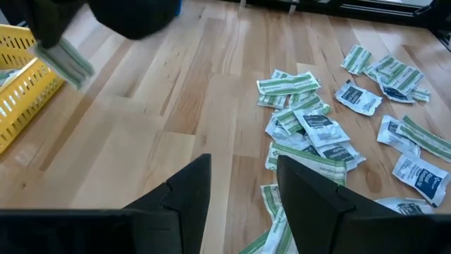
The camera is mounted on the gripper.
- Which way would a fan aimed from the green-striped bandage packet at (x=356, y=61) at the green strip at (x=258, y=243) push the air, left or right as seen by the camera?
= left
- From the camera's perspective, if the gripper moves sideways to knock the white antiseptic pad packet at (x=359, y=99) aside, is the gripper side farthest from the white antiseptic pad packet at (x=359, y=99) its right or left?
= left
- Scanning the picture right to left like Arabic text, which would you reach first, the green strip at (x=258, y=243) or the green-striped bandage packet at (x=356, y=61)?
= the green-striped bandage packet
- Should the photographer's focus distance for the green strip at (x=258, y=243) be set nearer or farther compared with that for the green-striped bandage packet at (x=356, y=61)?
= nearer
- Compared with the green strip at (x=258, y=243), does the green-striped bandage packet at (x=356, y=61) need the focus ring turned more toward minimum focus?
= no
